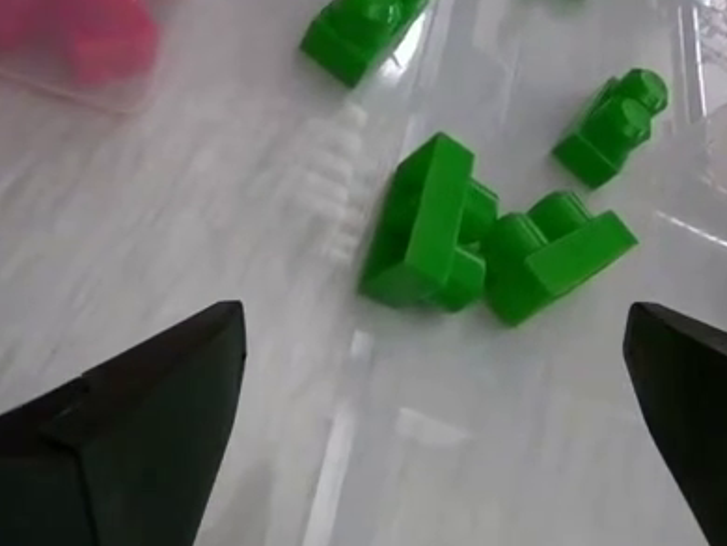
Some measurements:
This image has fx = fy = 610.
Query: left/right distance from the fingertips to the two-stud green block located at (610, 127)
In centimeters, please. Positive means right.
Result: +10.4
Query: After going 49 cm forward, am I still short of the two-stud green block located at (610, 127)? Yes or no?
Result: No
